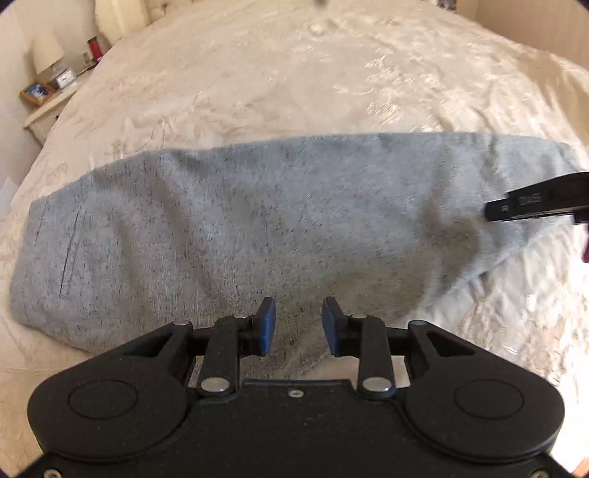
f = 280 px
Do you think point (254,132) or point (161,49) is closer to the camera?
point (254,132)
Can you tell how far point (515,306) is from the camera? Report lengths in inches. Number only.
6.6
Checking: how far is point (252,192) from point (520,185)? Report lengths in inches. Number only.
12.1
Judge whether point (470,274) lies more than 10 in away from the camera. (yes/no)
No
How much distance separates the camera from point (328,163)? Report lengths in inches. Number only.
10.4
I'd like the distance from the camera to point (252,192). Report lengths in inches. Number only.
9.6
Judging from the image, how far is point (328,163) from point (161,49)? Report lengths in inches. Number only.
29.6
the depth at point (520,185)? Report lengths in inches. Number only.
9.6
